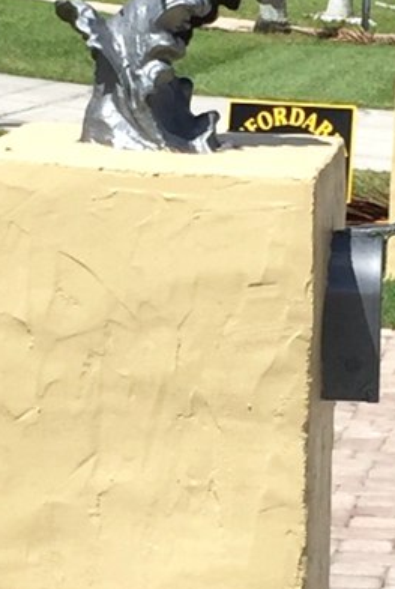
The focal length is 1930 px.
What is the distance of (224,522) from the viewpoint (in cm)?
342

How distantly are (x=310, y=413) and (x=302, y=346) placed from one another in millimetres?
131

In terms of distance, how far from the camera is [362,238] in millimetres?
3525

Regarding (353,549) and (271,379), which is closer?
(271,379)

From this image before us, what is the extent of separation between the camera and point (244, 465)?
3393mm

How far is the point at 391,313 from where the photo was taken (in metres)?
9.07

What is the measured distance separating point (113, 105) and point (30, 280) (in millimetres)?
452

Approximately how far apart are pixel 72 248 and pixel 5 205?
14 centimetres

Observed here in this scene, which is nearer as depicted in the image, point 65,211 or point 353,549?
point 65,211

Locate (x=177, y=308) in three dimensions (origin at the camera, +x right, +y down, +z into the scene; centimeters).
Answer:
(-3, 2, 336)

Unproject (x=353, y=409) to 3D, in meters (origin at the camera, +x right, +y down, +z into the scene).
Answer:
(0.61, 0.44, 7.51)

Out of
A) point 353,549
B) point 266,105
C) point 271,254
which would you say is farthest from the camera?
point 266,105

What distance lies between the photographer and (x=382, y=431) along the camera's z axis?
726 cm

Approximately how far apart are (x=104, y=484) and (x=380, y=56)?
19983 mm

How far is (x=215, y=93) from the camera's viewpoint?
61.5 ft

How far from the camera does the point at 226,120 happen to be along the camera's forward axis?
11890mm

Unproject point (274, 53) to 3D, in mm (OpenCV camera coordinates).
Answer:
(906, -2852, 22697)

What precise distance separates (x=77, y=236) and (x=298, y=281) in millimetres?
397

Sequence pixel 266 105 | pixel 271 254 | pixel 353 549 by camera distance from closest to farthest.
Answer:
1. pixel 271 254
2. pixel 353 549
3. pixel 266 105

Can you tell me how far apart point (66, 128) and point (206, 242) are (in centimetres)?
68

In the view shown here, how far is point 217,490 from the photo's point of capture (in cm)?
341

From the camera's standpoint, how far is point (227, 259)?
332 cm

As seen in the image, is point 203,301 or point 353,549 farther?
point 353,549
